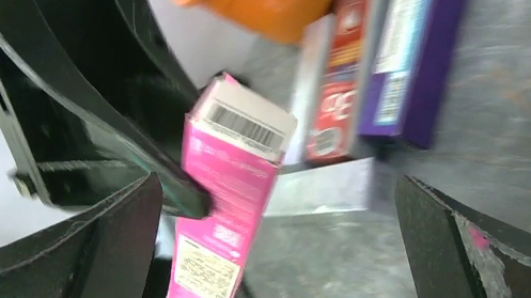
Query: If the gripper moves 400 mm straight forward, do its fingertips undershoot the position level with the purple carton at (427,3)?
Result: No.
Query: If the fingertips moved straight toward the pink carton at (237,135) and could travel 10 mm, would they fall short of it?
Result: Yes.
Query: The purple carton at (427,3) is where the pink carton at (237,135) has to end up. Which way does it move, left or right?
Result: right
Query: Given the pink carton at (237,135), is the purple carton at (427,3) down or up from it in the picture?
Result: up
